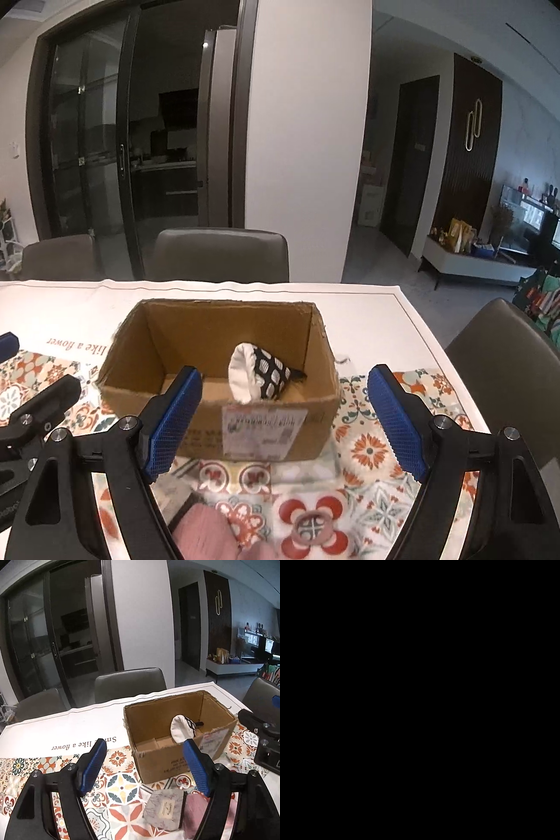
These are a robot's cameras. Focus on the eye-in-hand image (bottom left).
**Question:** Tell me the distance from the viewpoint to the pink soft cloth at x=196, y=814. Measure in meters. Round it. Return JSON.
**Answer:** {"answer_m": 0.16}

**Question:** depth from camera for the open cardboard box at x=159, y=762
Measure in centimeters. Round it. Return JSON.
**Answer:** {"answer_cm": 23}

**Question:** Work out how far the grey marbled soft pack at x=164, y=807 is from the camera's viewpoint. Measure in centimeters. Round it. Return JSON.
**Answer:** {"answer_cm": 20}

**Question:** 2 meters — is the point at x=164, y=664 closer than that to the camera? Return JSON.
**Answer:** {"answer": true}

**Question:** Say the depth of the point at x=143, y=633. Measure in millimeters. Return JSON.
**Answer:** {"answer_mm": 1236}

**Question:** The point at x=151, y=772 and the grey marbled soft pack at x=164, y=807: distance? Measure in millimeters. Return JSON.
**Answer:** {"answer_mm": 89}

